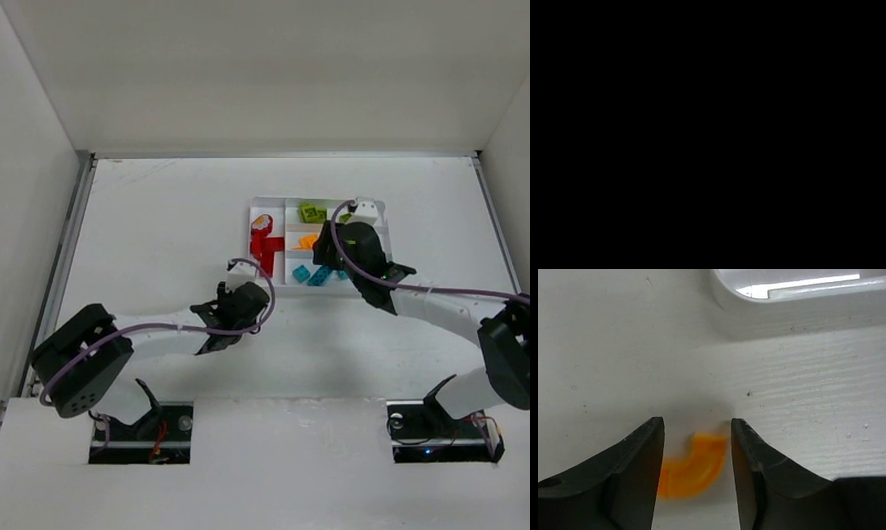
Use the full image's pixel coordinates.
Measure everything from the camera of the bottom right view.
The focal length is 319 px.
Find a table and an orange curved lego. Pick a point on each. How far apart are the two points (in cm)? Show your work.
Table: pixel (574, 313), depth ≈ 15.2 cm
Orange curved lego: pixel (692, 471), depth ≈ 15.6 cm
Offset across the image ≈ 9.6 cm
Depth offset = 15.6 - 15.2 = 0.4 cm
Distance = √(offset across the image² + depth offset²) = √(9.6² + 0.4²) = 9.6 cm
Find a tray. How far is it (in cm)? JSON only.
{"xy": [818, 292], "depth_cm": 10.7}
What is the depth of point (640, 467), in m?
0.10
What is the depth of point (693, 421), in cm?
15.6
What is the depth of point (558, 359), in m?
0.15
